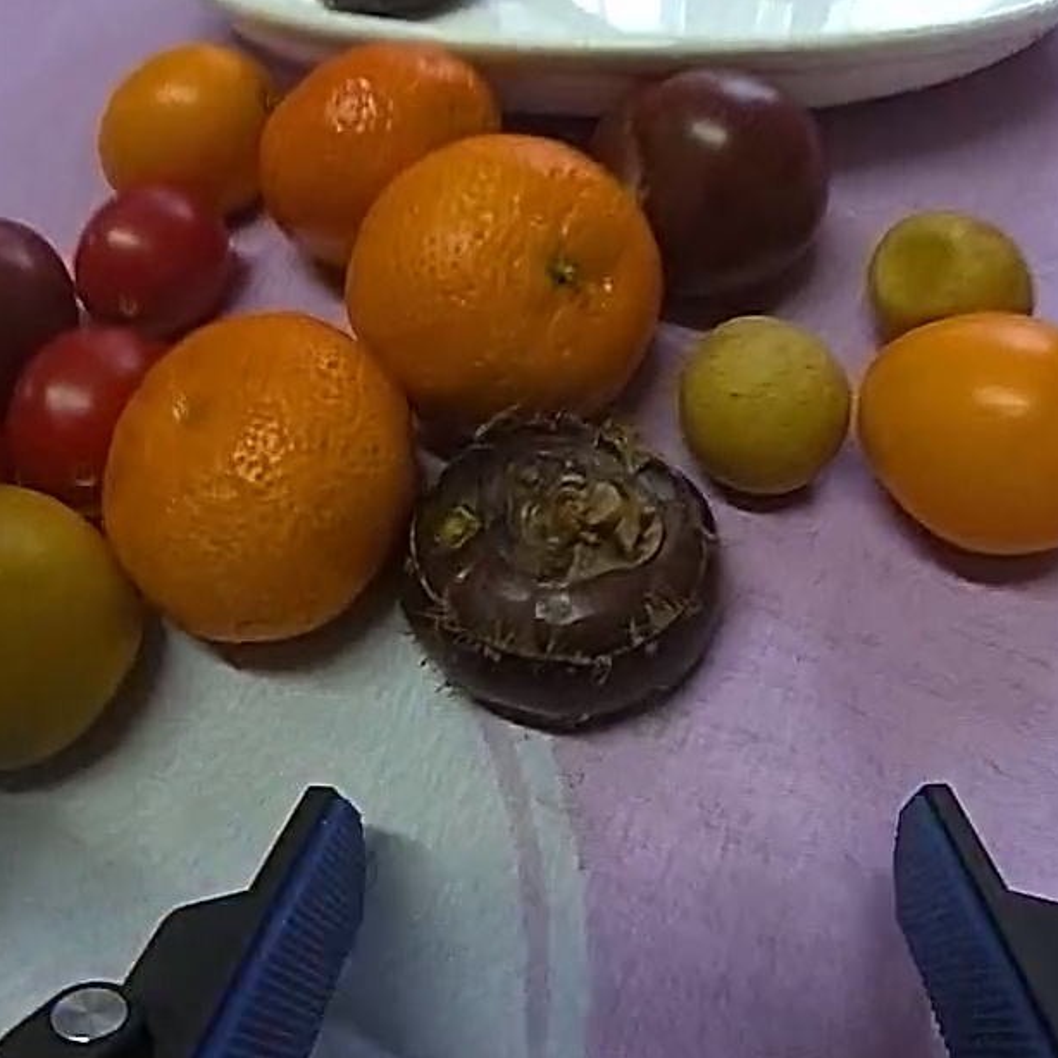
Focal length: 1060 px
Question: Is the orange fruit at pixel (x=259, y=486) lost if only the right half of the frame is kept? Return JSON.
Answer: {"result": "yes"}

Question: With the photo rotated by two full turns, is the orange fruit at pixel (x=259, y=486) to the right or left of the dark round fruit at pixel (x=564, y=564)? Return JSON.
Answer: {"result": "left"}

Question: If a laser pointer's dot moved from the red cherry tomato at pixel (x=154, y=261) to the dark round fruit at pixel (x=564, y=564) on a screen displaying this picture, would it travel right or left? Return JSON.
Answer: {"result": "right"}

